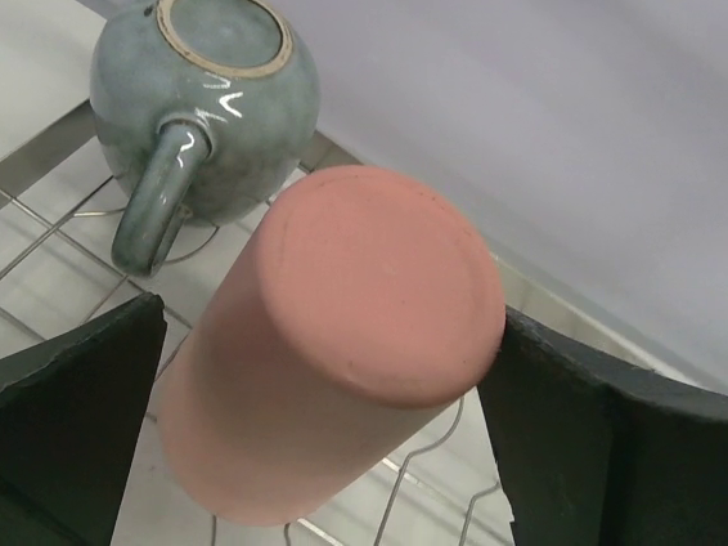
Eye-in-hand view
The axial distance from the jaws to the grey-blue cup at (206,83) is 7.2 centimeters.
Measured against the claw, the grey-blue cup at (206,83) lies left.
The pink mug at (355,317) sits 4.8 centimeters from the gripper's fingertips.
